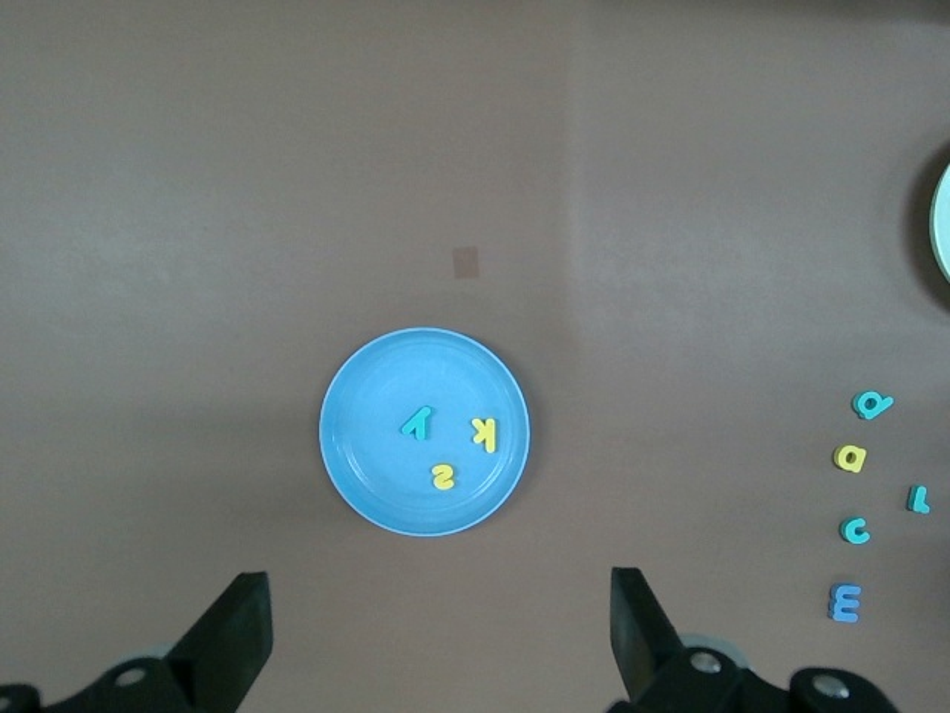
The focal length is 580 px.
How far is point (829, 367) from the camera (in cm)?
55.5
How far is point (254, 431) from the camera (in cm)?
56.9
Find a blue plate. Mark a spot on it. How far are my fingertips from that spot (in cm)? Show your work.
Where the fingertips would meet: pixel (443, 580), depth ~ 16.4 cm
Blue plate: pixel (423, 471), depth ~ 56.3 cm
Ahead = object depth - fingertip depth = 56.3 - 16.4 = 39.9 cm
Right of the fingertips ~ -4.4 cm
Down from the fingertips ~ 4.4 cm
Straight-line distance = sqrt(ahead**2 + right**2 + down**2) = sqrt(39.9**2 + (-4.4)**2 + 4.4**2) = 40.4 cm
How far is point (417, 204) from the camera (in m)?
0.554
